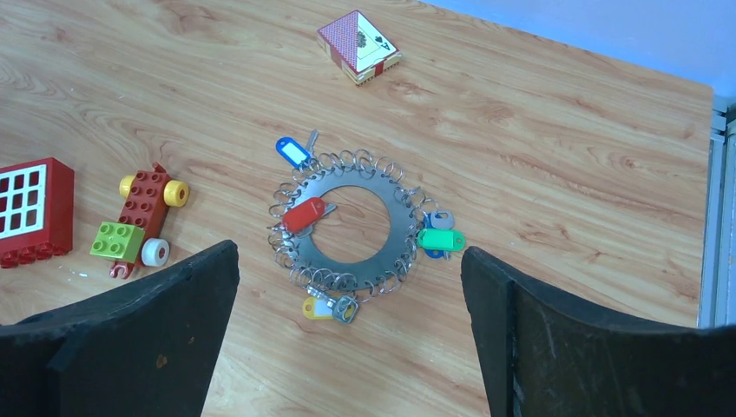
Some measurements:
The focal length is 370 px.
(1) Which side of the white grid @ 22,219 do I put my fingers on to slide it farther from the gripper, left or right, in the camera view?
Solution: right
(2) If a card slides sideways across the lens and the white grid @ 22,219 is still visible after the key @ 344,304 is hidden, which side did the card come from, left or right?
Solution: right
